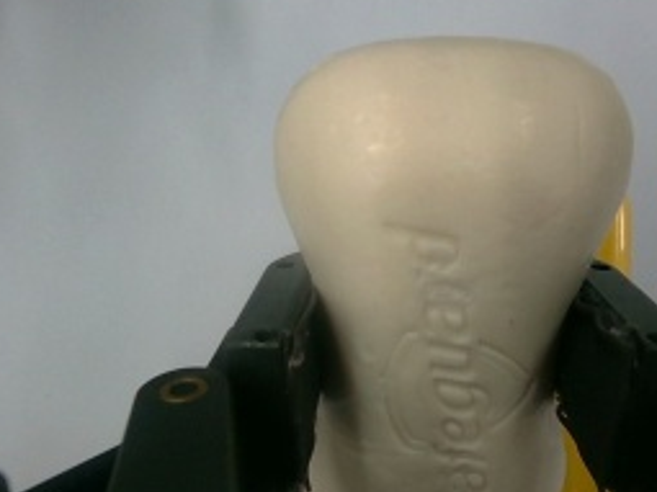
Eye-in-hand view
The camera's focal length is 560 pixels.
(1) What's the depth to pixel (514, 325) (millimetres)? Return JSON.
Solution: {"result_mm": 69}
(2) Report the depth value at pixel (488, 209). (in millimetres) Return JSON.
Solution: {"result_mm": 62}
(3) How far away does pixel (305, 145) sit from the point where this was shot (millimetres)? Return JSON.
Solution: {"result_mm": 71}
